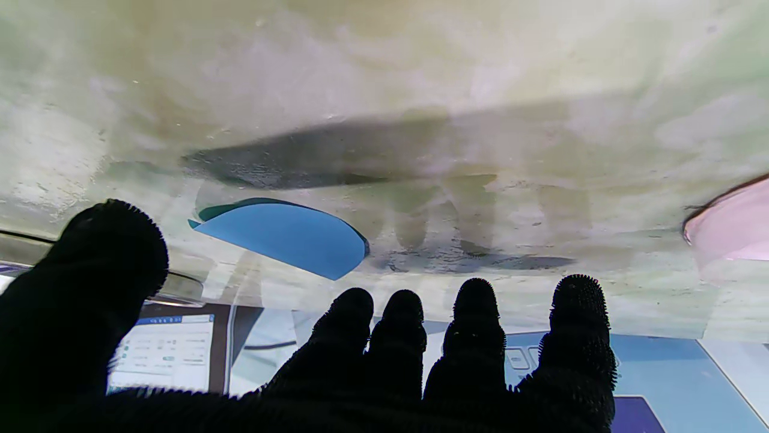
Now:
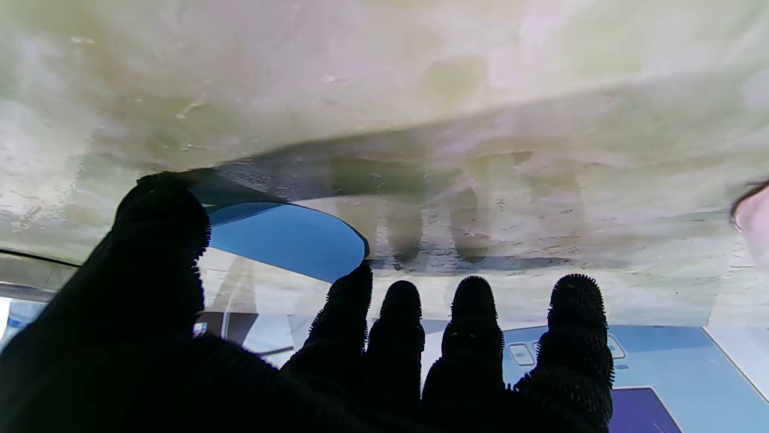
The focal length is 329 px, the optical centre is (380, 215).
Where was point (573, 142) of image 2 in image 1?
[529, 169]
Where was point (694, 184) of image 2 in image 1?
[641, 206]
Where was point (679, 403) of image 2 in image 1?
[671, 413]
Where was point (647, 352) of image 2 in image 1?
[641, 362]
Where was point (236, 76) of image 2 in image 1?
[254, 110]
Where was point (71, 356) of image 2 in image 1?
on the gripper
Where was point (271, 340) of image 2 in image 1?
[275, 333]
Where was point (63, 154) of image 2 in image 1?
[108, 160]
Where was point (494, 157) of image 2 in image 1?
[465, 177]
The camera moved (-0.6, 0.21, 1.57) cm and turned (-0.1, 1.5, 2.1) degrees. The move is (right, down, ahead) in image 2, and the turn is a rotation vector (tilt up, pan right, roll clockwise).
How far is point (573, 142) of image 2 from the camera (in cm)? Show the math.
Match in image 1: (529, 169)
Lens distortion: small
Without the rotation = (529, 169) rotated by (0.1, -1.5, -2.1) degrees = (517, 164)
Parallax in x = 517 - 573 = -56 px
Pixels from centre = 517 - 380 = 137 px
Depth = (focal length × move right - pixels from centre × move ahead) / parallax = (329 × (-0.6) - 137 × 1.57) / (-56) = (-197.4 - 215.09) / (-56) = -412.49 / (-56) = 7.4 cm
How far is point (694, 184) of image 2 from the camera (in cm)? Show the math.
Match in image 1: (641, 206)
Lens distortion: small
Without the rotation = (641, 206) rotated by (0.1, -1.5, -2.1) degrees = (627, 196)
Parallax in x = 627 - 694 = -67 px
Pixels from centre = 627 - 380 = 247 px
Depth = (focal length × move right - pixels from centre × move ahead) / parallax = (329 × (-0.6) - 247 × 1.57) / (-67) = (-197.4 - 387.79) / (-67) = -585.19 / (-67) = 8.7 cm
